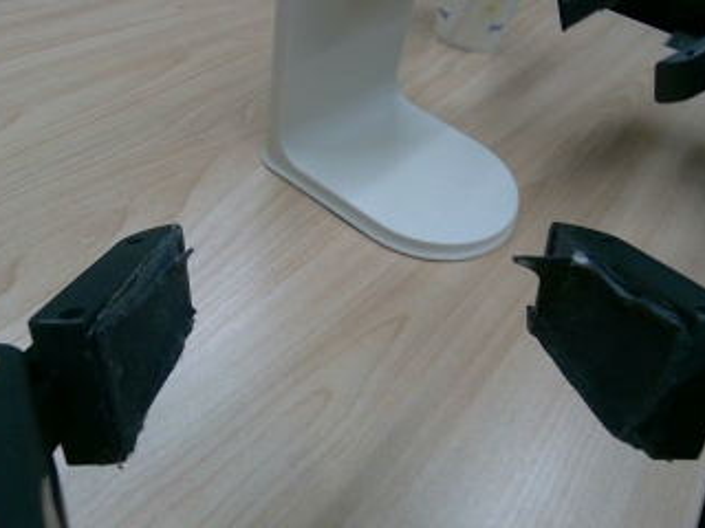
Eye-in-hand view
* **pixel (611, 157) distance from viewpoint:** 31.9 centimeters
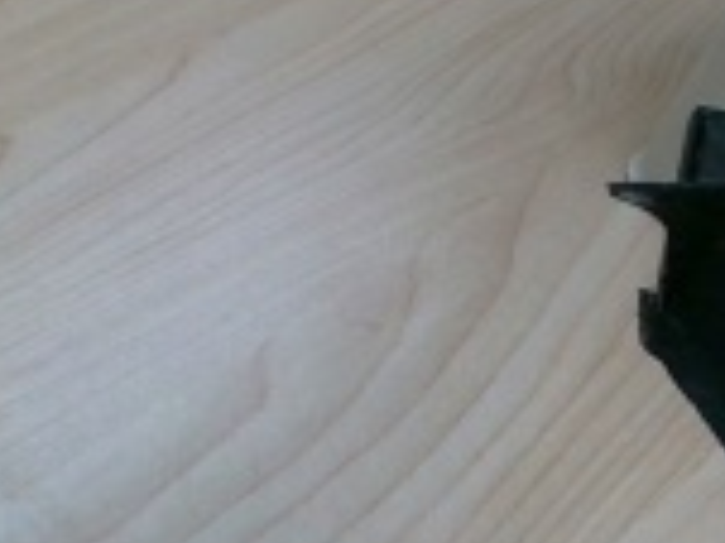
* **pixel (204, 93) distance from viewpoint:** 30.8 centimeters
